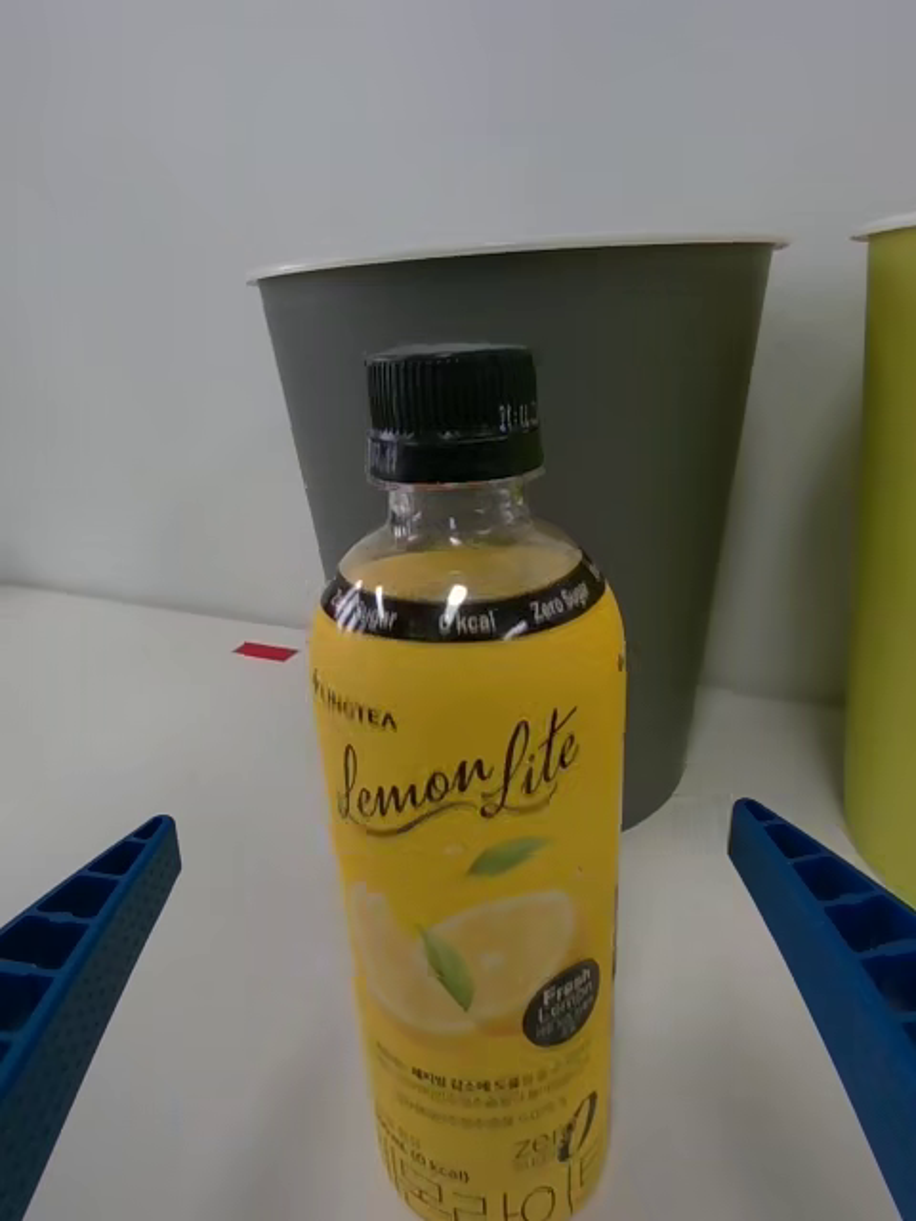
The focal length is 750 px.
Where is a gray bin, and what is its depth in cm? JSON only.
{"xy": [575, 498], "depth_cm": 25.0}
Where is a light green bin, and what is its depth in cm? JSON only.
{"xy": [884, 556], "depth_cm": 25.1}
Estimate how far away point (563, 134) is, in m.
0.351
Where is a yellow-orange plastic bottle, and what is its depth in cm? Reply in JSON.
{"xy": [479, 840], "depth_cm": 13.1}
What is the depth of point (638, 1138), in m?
0.204
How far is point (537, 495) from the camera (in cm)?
24.9
